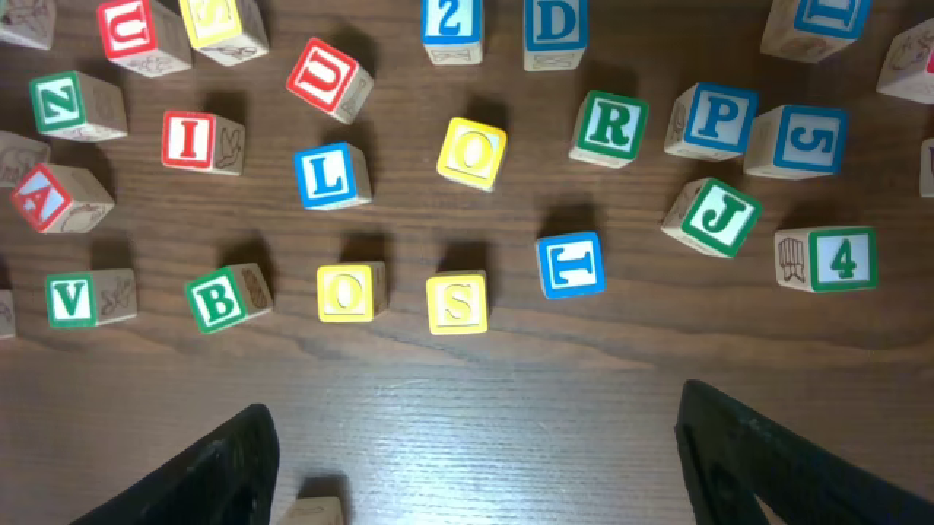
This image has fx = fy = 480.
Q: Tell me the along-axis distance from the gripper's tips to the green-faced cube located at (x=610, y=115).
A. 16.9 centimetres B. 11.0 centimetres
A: A. 16.9 centimetres
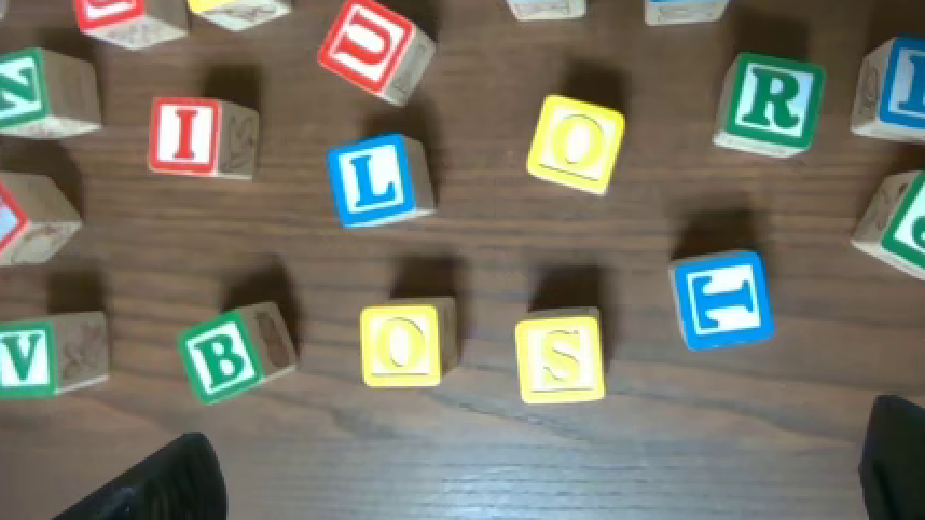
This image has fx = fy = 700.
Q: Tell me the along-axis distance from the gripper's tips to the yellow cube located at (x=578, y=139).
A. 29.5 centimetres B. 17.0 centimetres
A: B. 17.0 centimetres
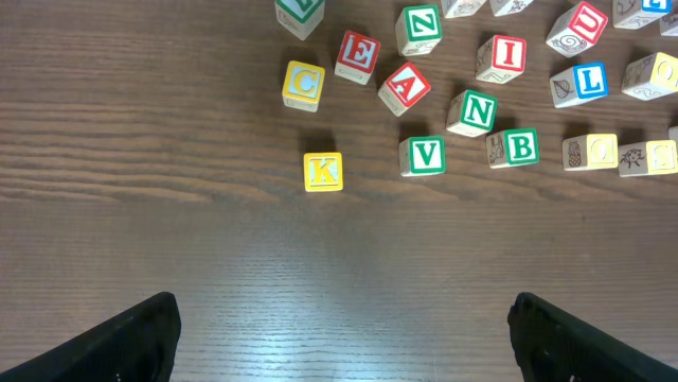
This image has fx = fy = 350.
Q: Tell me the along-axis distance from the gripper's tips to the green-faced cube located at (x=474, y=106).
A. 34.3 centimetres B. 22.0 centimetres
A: B. 22.0 centimetres
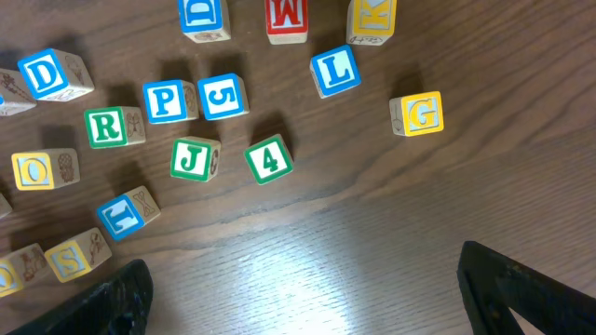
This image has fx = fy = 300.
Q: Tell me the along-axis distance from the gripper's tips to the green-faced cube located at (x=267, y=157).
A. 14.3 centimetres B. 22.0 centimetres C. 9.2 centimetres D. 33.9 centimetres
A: A. 14.3 centimetres
